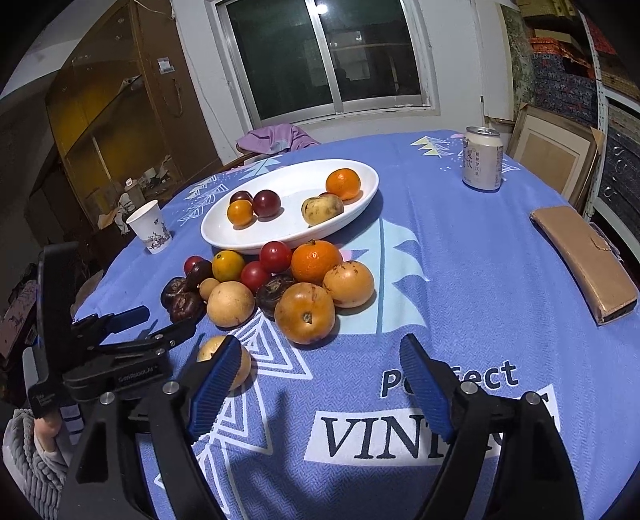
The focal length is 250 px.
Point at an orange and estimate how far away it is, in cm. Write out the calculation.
Location: (312, 261)
Opposite edges: (296, 280), (330, 243)
Apparent span = sqrt((330 - 296)^2 + (280 - 243)^2) = 50 px
Actual span ≈ 4.3 cm
Distance from the camera = focal length * actual span / apparent span = 250 * 4.3 / 50 = 21.5 cm
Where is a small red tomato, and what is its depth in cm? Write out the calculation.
Location: (276, 253)
Opposite edges: (272, 273), (278, 241)
Apparent span = sqrt((278 - 272)^2 + (273 - 241)^2) = 33 px
Actual span ≈ 2.9 cm
Distance from the camera = focal length * actual span / apparent span = 250 * 2.9 / 33 = 22.0 cm
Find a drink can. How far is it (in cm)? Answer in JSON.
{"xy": [483, 149], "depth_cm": 25.0}
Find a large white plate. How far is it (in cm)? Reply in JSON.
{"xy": [296, 183], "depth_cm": 40.8}
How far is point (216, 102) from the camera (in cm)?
113.1
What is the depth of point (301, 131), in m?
1.037
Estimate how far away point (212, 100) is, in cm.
112.0
